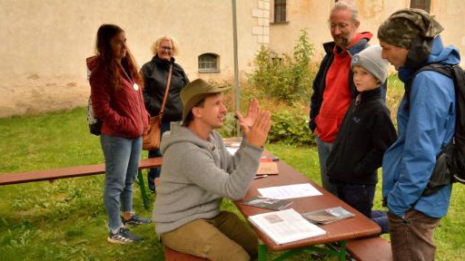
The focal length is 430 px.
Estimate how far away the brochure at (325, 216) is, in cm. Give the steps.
Opposite edges: (302, 214), (354, 215)
True size ≈ 32.3 cm
Size in pixels = √((354 − 302)² + (215 − 214)²) = 52 px
Depth = focal length × true size ÷ size in pixels = 430 × 32.3 ÷ 52 = 267.1 cm
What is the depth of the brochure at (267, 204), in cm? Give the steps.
Opposite edges: (245, 201), (288, 206)
True size ≈ 29.2 cm
Size in pixels = √((288 − 245)² + (206 − 201)²) = 43 px
Depth = focal length × true size ÷ size in pixels = 430 × 29.2 ÷ 43 = 292.0 cm
